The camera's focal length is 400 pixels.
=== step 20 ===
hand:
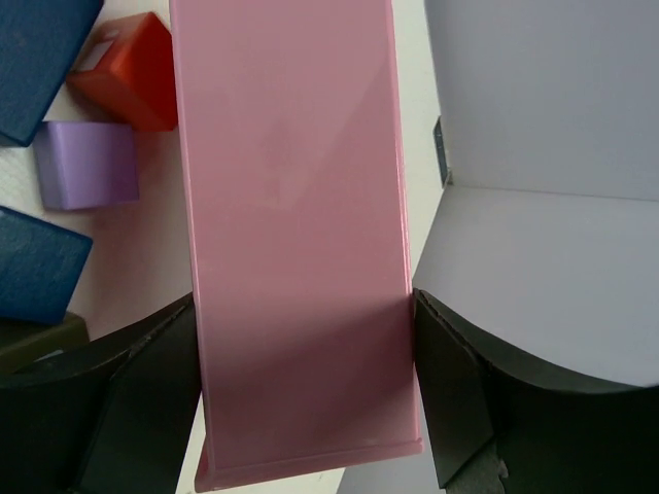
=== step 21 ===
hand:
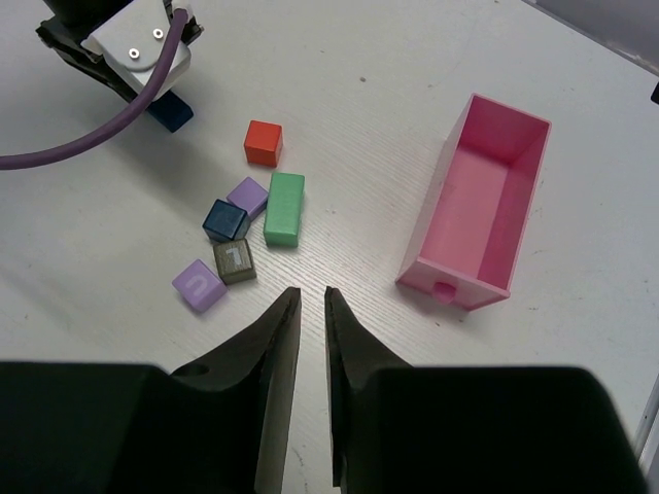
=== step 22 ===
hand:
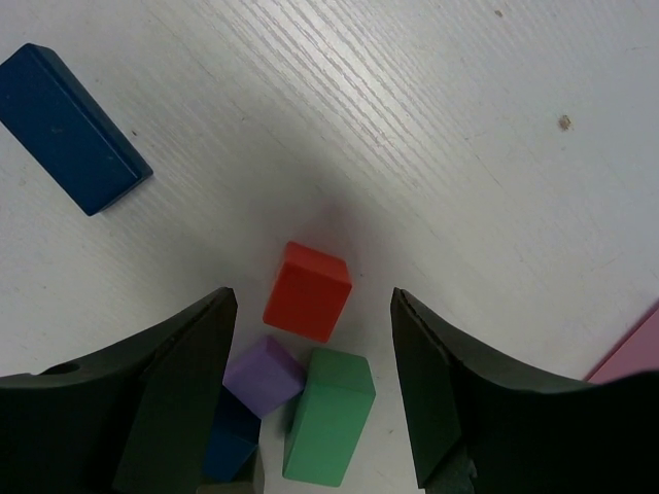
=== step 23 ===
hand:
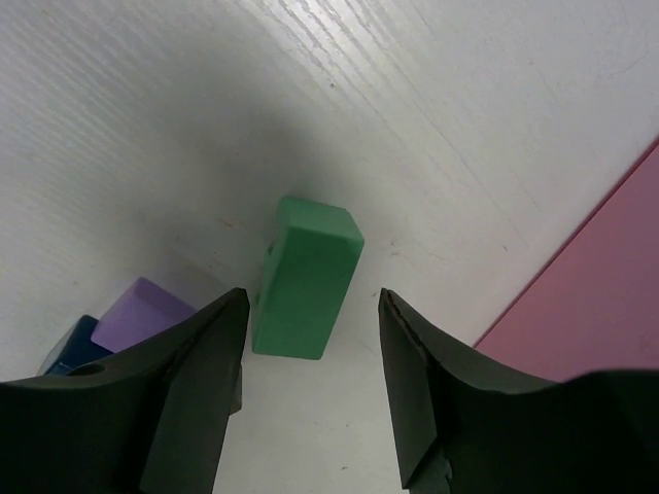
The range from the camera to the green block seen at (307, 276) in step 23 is 0.149 m.
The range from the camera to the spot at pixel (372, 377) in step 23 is 0.224 m.
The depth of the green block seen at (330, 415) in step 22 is 0.185 m.
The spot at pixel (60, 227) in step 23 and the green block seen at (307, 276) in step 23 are 0.097 m apart.
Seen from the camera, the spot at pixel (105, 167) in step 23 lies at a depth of 0.146 m.
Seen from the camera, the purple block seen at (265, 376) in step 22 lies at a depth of 0.194 m.
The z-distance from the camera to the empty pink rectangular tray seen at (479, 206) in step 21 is 0.394 m.
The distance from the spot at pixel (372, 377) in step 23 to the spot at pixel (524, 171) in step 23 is 0.131 m.
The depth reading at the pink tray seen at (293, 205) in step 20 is 0.121 m.
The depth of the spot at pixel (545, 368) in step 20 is 0.077 m.
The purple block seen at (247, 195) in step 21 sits 0.367 m from the camera.
